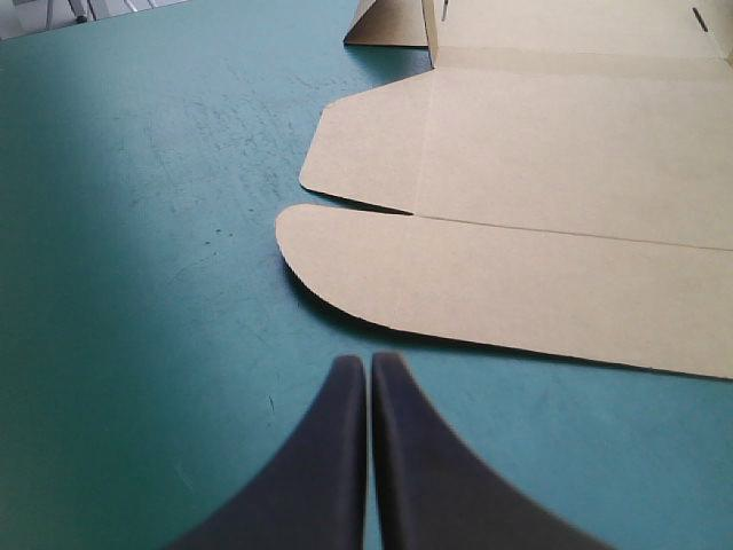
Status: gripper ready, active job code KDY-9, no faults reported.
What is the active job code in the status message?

KDY-9

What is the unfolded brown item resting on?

A teal-green surface

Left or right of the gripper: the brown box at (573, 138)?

Right.

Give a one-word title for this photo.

Cardboard

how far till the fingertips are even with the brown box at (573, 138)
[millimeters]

377 millimetres.

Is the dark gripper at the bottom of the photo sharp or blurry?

Somewhat blurry

